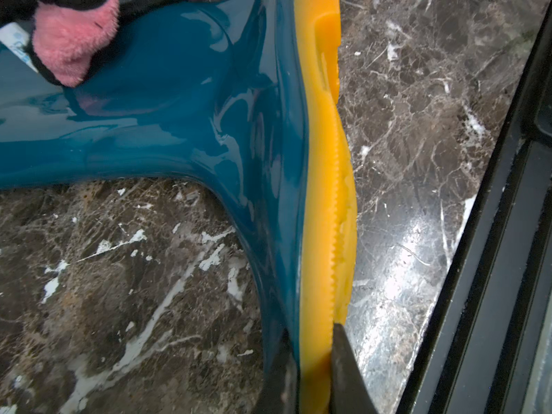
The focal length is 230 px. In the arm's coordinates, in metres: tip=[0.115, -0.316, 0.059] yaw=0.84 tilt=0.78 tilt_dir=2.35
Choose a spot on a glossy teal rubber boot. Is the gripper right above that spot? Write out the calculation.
Glossy teal rubber boot: pixel (210, 99)
Where the gripper would land: (310, 337)
Offset right in the picture ≈ -0.064 m
Offset up in the picture ≈ 0.130 m
Picture right, in the arm's axes = (cos(yaw), sin(yaw)) = (cos(0.84), sin(0.84)) = (0.667, 0.745)
Picture up, in the arm's axes = (-sin(yaw), cos(yaw)) = (-0.745, 0.667)
Move = offset right × picture right + offset up × picture up = -0.064 × (0.667, 0.745) + 0.130 × (-0.745, 0.667) = (-0.140, 0.039) m
Target = tip + move = (0.115, -0.316) + (-0.140, 0.039) = (-0.025, -0.277) m
Distance to move = √((-0.140)² + 0.039²) = 0.145 m
Lined up (within 0.02 m)? 0.145 ≥ 0.02, so no
